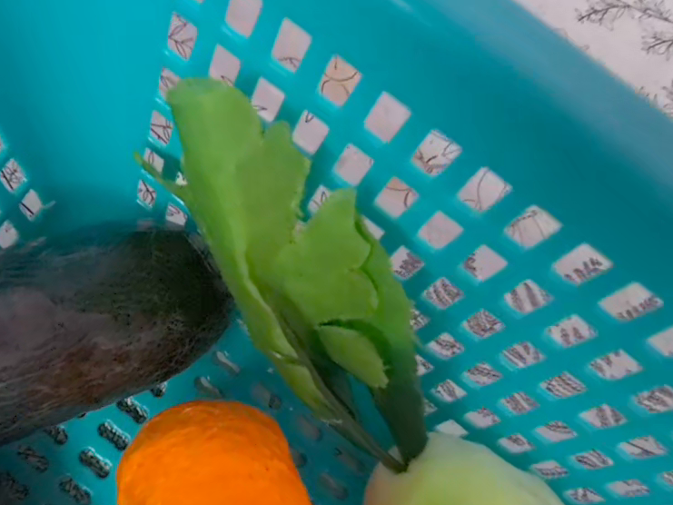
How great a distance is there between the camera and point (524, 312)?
136mm

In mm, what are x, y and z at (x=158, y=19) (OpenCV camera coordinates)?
(-37, -44, 126)

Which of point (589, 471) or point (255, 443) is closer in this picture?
point (255, 443)

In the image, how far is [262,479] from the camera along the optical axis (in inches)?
4.83

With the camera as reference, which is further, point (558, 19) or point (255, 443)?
point (558, 19)

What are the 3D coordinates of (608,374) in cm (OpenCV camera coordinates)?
(5.3, 2.4, 13.8)

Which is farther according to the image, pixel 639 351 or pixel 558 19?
pixel 558 19

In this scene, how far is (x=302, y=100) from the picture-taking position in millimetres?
125

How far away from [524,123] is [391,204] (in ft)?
0.105

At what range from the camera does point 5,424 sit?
0.378ft

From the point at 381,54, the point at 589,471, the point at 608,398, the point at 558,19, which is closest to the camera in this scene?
the point at 381,54

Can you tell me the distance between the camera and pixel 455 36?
0.347ft

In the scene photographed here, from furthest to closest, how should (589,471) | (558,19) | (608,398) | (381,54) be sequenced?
(558,19) → (589,471) → (608,398) → (381,54)

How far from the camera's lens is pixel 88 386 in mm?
128

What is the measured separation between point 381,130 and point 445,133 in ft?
0.042

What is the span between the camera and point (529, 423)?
0.520 feet

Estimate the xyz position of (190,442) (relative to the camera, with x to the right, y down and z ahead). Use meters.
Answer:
(-0.031, 0.038, 0.124)

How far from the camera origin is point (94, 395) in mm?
131

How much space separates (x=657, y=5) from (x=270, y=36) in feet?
0.678

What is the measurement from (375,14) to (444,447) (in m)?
0.094

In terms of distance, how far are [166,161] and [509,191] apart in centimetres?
8.1

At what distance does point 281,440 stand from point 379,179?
56 millimetres

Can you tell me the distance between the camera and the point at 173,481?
0.389 feet
